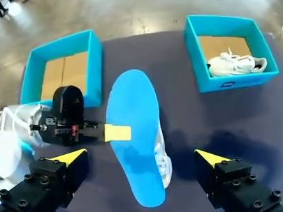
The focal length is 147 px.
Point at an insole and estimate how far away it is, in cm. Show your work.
Position in the image: (133, 129)
Endpoints: (110, 141), (156, 137)
Span in pixels = √((156 - 110)² + (141 - 137)²) = 46 px
Physical span ≈ 7.0 cm
Distance from the camera = focal length × physical span / span in pixels = 147 × 7.0 / 46 = 22.4 cm
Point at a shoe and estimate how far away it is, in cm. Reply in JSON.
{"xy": [164, 166], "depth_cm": 43.5}
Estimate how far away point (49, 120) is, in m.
0.229
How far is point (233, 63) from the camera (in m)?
0.491
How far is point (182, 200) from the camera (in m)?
0.460
